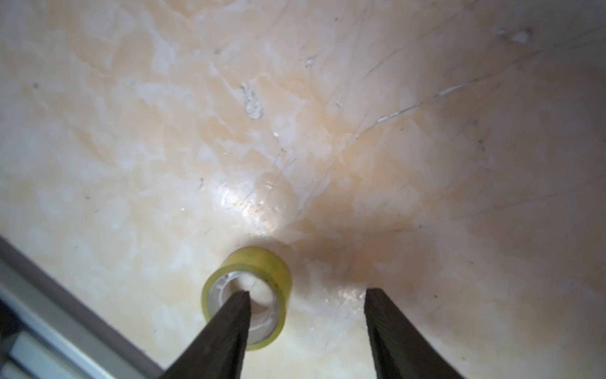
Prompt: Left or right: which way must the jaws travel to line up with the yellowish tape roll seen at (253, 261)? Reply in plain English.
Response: From the hand's current position, the yellowish tape roll seen at (253, 261) is to the left.

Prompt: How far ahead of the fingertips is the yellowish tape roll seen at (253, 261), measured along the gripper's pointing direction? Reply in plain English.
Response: Counting only the direction the gripper points, the yellowish tape roll seen at (253, 261) is ahead of the jaw tips by 1.4 centimetres.

